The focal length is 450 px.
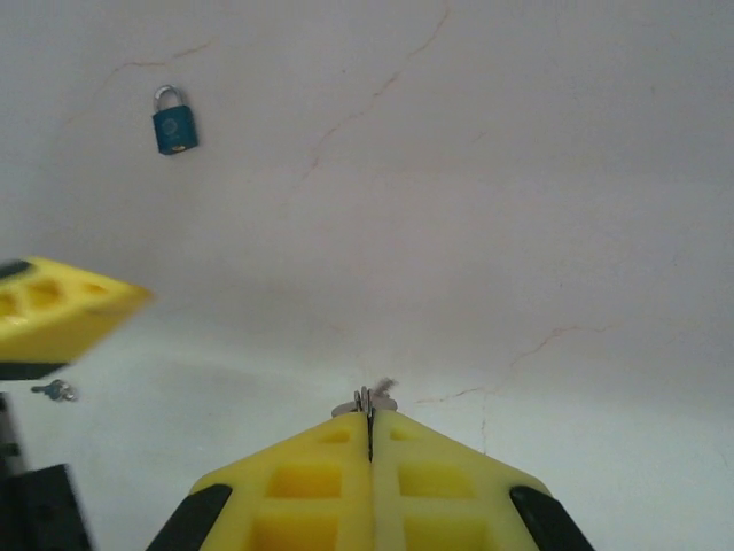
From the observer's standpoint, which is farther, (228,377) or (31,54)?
(31,54)

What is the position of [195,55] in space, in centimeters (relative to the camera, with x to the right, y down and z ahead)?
(-10.8, -14.0, 28.6)

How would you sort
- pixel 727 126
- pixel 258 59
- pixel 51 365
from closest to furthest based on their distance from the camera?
pixel 51 365 → pixel 727 126 → pixel 258 59

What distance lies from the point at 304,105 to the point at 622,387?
234 mm

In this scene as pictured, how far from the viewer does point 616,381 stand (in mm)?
227

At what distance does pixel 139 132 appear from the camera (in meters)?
0.29

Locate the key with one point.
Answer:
(367, 401)

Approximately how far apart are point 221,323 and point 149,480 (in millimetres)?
116

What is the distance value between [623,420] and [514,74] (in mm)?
189

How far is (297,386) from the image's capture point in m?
0.27

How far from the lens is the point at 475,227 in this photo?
0.802 feet

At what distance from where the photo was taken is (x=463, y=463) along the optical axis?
0.07m

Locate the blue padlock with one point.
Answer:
[174, 119]

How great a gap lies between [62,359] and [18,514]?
0.186ft

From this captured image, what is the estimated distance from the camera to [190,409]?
0.28m

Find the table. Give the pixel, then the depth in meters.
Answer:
(516,208), 0.240 meters

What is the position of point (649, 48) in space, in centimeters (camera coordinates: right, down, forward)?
(14.4, -11.5, 22.5)

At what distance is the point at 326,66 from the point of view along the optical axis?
265mm

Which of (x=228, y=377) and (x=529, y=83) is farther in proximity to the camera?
(x=228, y=377)

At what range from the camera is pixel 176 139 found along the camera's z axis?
0.28 m
